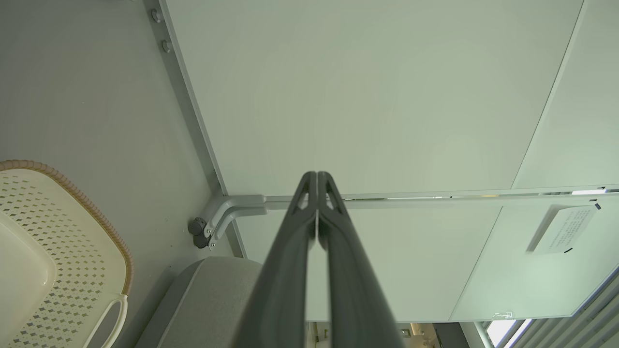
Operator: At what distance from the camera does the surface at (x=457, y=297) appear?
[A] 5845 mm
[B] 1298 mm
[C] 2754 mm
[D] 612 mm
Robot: B
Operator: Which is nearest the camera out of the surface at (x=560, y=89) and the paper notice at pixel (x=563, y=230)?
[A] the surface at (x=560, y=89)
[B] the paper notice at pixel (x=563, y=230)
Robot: A
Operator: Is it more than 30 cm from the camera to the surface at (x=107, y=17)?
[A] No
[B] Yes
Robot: B
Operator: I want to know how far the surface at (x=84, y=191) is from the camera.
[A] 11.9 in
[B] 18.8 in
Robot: B
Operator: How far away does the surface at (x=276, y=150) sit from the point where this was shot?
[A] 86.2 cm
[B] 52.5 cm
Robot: A
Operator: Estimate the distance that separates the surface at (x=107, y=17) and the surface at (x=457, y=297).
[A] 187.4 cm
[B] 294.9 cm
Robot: A
